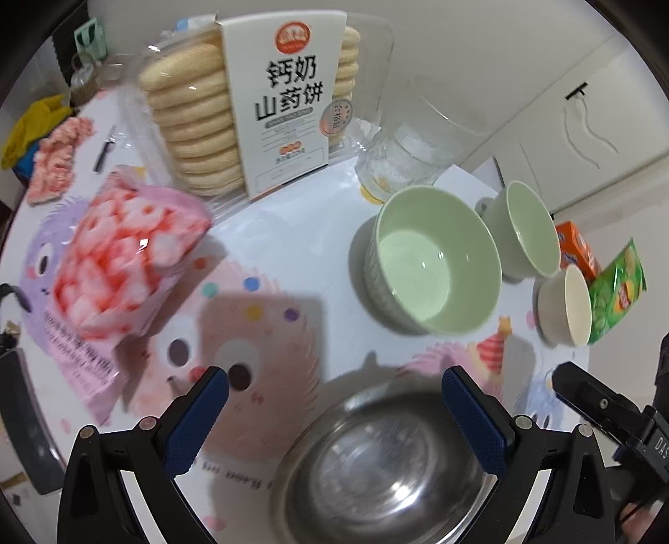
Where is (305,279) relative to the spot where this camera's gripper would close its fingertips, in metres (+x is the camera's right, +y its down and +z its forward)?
(-0.025, -0.047, 0.075)

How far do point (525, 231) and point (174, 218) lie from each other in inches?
15.45

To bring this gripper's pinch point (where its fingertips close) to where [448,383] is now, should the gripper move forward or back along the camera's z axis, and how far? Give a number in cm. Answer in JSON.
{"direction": "back", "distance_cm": 3.6}

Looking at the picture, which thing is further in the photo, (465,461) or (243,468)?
(465,461)

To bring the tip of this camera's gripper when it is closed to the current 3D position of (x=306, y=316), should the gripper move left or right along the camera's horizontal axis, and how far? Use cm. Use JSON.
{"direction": "left", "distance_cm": 2.3}

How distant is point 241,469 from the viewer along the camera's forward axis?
16.2cm

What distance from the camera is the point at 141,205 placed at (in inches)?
4.27

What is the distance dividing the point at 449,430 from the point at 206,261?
0.254m

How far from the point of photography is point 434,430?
19.7 cm

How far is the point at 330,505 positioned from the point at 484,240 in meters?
0.277

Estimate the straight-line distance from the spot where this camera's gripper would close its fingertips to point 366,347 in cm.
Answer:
8.2

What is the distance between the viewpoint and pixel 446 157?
0.550 feet

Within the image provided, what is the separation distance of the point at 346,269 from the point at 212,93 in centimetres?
16.8

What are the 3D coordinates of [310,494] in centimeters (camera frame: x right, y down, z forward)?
(-2.2, 16.8, 16.8)

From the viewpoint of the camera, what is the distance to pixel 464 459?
187 mm

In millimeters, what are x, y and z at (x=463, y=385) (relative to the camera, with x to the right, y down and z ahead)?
(48, 34, 84)

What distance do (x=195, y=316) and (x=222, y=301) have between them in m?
0.024

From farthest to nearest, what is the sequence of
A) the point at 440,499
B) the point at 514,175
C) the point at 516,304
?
the point at 514,175 → the point at 516,304 → the point at 440,499

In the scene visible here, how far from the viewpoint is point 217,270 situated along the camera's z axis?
188 millimetres

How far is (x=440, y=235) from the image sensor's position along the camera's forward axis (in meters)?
0.233

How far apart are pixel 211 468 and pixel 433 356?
8.65 inches

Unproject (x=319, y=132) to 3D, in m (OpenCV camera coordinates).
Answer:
(-0.013, -0.123, 0.168)

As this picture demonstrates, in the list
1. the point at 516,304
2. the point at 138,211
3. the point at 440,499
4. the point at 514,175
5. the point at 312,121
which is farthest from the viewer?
the point at 514,175

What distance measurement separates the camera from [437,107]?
16.7 centimetres

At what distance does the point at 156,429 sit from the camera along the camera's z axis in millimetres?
56

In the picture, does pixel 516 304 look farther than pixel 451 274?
Yes

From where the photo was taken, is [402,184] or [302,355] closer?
[302,355]
